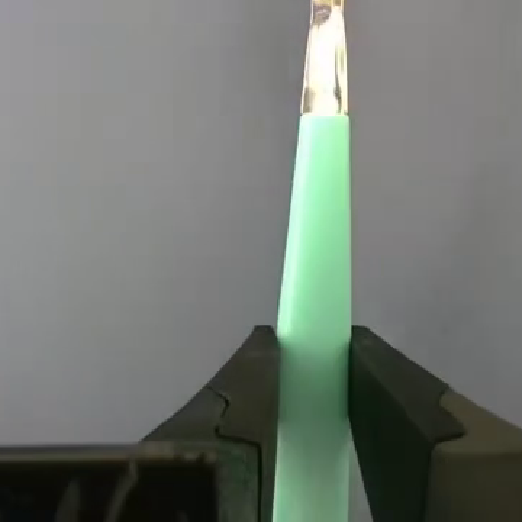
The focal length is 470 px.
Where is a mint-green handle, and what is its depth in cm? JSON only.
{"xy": [315, 305], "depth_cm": 9.8}
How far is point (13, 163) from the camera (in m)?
0.135
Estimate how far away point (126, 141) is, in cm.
13.6
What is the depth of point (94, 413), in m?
0.136
